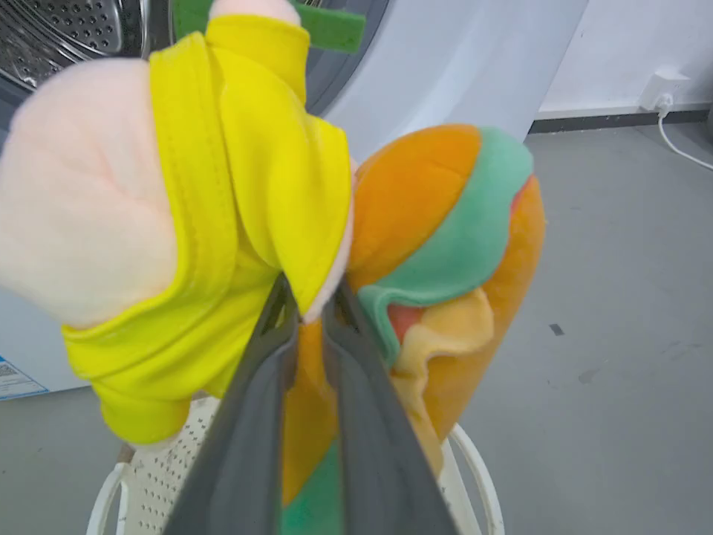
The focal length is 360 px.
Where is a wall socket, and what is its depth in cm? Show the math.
Pixel: (667, 82)
Edge pixels: (649, 110), (677, 69)
Span in pixels = √((677 - 649)² + (110 - 69)²) = 50 px
Real span ≈ 12.2 cm
Depth = focal length × real span / span in pixels = 360 × 12.2 / 50 = 87.8 cm
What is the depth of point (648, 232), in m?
0.736
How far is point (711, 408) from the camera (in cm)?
49.3
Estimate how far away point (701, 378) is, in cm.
52.5
